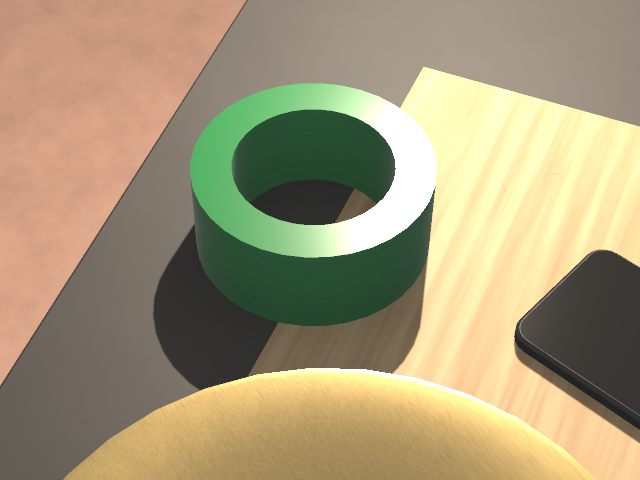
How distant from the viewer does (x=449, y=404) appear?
0.559 meters

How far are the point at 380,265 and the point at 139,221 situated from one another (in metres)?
0.133

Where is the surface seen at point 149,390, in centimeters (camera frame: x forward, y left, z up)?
(58.1, 7.5, -6.7)

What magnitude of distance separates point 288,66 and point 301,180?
8.9 centimetres

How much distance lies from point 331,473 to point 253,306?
97mm

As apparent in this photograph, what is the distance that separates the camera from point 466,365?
1.941 ft

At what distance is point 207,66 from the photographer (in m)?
0.728

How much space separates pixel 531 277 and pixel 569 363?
0.191ft

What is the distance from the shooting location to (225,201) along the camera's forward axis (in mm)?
592

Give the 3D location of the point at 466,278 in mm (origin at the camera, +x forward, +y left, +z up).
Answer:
(626, -70, -18)

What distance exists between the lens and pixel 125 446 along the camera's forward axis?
544mm

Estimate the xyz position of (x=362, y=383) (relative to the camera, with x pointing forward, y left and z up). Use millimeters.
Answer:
(566, -18, -62)

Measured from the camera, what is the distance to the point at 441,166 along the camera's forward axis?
676 mm

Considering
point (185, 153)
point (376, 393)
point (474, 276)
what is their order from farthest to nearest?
point (185, 153) > point (474, 276) > point (376, 393)

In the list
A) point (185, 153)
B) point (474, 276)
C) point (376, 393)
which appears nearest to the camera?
point (376, 393)

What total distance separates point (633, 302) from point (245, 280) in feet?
0.587

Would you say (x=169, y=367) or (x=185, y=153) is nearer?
(x=169, y=367)

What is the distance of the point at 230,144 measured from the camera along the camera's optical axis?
2.024ft

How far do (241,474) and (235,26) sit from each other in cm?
30.3

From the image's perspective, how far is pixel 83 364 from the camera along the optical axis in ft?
1.938

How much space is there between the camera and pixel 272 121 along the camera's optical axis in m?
0.632

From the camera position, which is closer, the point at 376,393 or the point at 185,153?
the point at 376,393
